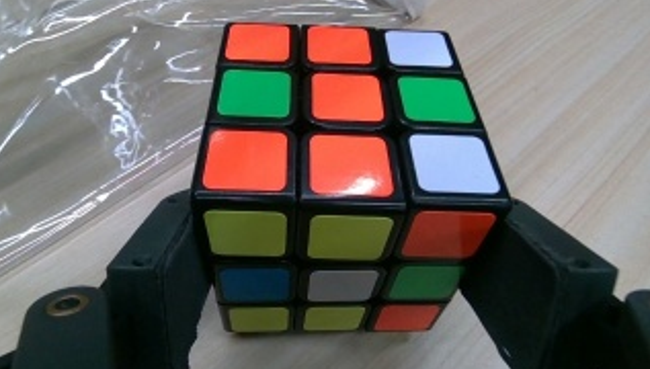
**Question:** distance from camera to the cube at pixel (347, 158)?
1. 4cm
2. 8cm
**Answer:** 2

**Question:** Estimate the distance that separates the cube at pixel (347, 158) and the spot at (99, 33).
1. 16cm
2. 11cm
3. 8cm
4. 6cm
**Answer:** 1

**Question:** What's the distance to the spot at (142, 138) from the camera position?
1. 8cm
2. 4cm
3. 31cm
4. 16cm
**Answer:** 4

**Question:** How far do you reckon the bag at pixel (19, 107) is from the spot at (398, 105)?
1. 9cm
2. 15cm
**Answer:** 2

**Question:** What's the distance between the spot at (396, 339) and the spot at (610, 226)?
1. 4cm
2. 18cm
3. 9cm
**Answer:** 3

**Question:** Relative to the camera, is the bag at pixel (19, 107) nearer than the spot at (435, 87)?
1. Yes
2. No
**Answer:** 2

**Question:** From where this photo was taken, how far away is the spot at (398, 105)?
1. 16cm
2. 9cm
**Answer:** 2

